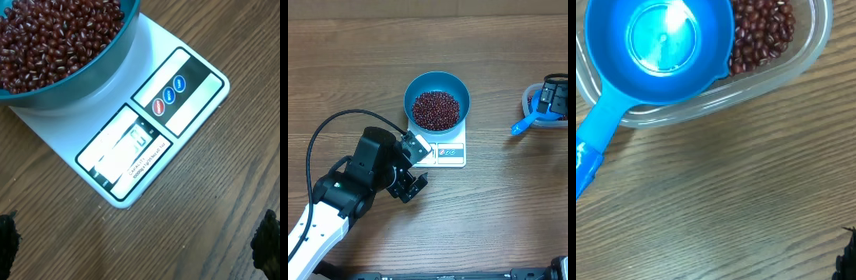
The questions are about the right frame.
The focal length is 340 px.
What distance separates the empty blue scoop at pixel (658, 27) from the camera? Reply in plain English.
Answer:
216 mm or so.
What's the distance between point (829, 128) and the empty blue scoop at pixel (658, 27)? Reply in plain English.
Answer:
Roughly 163 mm in a straight line.
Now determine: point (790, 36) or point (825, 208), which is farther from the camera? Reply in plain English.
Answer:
Point (825, 208) is more distant.
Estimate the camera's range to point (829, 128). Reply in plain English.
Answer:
It's about 292 mm away.
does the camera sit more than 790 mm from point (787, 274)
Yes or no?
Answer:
No
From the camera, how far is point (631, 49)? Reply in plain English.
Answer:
Estimated at 216 mm.
